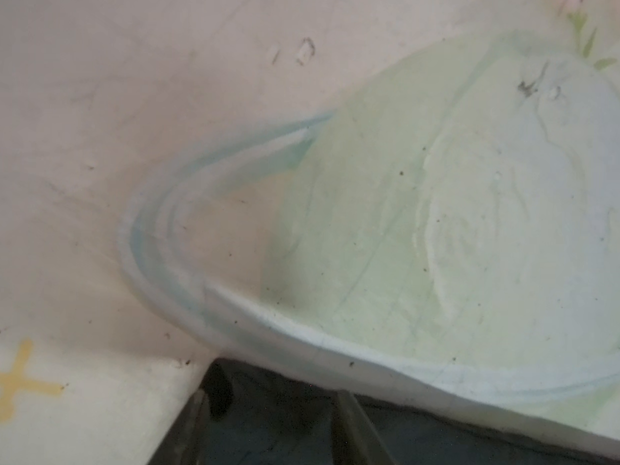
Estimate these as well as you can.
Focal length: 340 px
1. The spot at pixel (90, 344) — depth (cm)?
9.5
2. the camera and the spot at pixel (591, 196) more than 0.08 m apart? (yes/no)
yes
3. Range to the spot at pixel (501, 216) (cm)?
14.5
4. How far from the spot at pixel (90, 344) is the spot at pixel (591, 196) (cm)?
20.3
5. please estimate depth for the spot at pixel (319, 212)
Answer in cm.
11.5
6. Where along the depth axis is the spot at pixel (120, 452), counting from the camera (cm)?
10.3
